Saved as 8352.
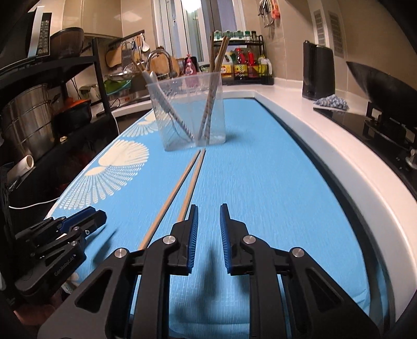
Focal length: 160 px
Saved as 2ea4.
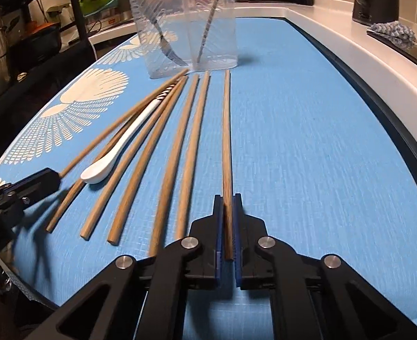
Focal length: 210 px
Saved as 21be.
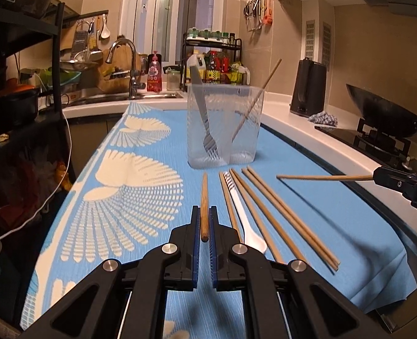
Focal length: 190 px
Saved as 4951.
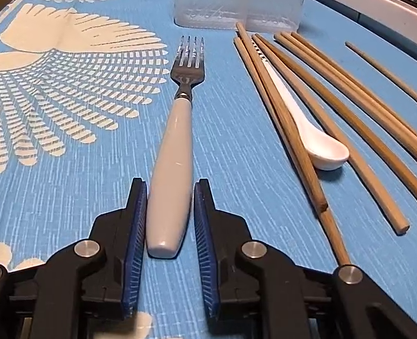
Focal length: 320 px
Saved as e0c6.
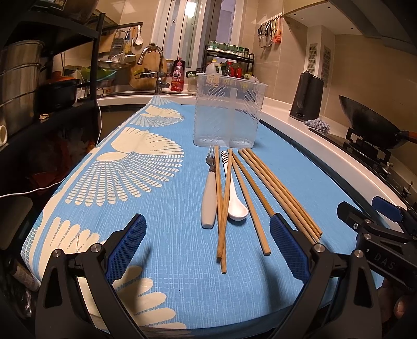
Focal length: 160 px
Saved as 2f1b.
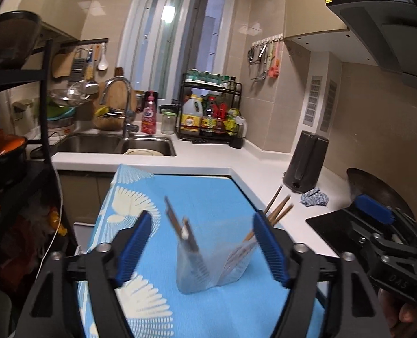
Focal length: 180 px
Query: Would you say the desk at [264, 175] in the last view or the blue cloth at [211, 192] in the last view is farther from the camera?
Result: desk
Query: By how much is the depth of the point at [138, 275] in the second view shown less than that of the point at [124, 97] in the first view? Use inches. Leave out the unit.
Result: 41
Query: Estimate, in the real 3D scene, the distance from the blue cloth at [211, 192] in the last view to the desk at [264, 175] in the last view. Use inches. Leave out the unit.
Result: 11
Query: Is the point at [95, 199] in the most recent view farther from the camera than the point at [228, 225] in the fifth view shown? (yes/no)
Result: yes
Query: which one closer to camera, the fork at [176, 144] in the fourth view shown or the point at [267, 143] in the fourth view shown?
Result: fork at [176, 144] in the fourth view shown
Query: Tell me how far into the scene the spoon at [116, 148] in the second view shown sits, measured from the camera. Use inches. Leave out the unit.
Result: 7
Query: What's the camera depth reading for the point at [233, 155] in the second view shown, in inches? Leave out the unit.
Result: 7
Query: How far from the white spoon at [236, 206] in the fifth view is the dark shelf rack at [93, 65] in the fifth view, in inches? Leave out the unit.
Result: 35
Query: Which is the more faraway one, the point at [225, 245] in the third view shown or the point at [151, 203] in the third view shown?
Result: point at [151, 203] in the third view shown
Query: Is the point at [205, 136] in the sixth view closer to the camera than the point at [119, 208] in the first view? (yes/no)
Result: no
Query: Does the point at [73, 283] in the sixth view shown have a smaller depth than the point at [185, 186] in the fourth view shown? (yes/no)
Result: yes
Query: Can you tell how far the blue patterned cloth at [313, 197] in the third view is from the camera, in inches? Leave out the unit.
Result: 11
